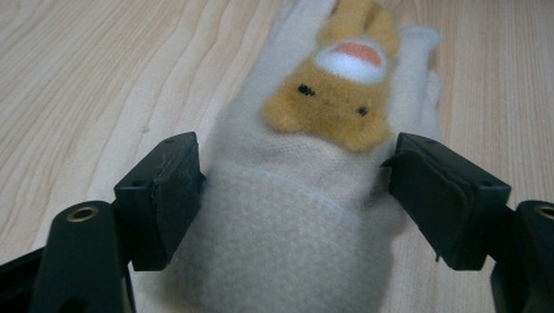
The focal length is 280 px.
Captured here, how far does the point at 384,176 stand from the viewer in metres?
0.089

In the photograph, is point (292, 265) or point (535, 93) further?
point (535, 93)

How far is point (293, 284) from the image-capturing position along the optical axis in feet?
0.262

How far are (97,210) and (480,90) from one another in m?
0.204

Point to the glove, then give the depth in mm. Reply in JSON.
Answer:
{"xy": [307, 196], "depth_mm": 87}

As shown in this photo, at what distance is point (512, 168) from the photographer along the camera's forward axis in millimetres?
147

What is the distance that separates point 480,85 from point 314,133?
147 mm

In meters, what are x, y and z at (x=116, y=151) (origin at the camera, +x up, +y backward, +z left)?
(0.002, -0.138, 0.078)

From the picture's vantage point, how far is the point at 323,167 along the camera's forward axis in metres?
0.088

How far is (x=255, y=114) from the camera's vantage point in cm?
8.7

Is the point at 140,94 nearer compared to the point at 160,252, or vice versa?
the point at 160,252

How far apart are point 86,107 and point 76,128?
0.043 feet

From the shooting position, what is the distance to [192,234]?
3.05 inches

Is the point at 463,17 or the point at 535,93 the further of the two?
the point at 463,17

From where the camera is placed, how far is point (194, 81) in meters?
0.161

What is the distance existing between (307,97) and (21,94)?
0.160 m

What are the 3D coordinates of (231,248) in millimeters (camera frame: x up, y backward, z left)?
(-27, -83, 13)

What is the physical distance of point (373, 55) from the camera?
0.265 ft
